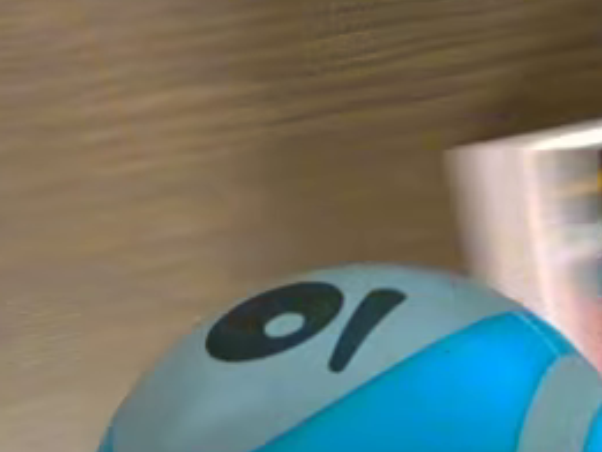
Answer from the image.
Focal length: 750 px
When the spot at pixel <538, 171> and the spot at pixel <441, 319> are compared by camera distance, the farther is the spot at pixel <538, 171>.
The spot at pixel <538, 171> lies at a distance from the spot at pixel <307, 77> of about 11 centimeters.
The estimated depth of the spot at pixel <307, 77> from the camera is 25 centimeters.
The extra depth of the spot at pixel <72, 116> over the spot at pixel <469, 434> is 19 centimeters.
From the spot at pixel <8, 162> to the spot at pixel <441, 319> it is 22 centimeters.
